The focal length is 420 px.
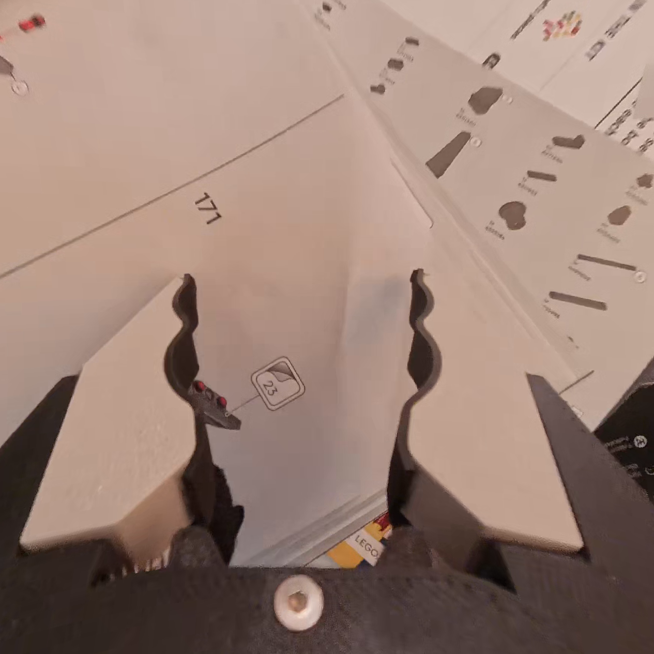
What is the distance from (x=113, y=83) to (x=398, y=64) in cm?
11.0

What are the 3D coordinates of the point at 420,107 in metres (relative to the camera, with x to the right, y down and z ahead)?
(0.036, -0.089, 0.168)

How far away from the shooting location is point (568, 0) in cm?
16.5

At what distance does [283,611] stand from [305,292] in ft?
0.380

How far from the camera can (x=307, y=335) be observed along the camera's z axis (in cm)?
15.7

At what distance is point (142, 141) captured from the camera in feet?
0.459

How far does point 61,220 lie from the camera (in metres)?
0.134

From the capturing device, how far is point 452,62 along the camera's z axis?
0.168 m

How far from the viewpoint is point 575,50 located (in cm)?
16.4

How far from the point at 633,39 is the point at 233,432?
0.212m

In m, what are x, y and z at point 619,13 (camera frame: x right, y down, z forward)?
(0.111, -0.120, 0.163)

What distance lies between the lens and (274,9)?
152mm

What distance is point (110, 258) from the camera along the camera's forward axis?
5.49 inches

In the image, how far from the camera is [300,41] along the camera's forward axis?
0.511 ft

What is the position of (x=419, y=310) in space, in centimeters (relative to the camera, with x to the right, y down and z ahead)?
(2.6, -0.5, 12.4)
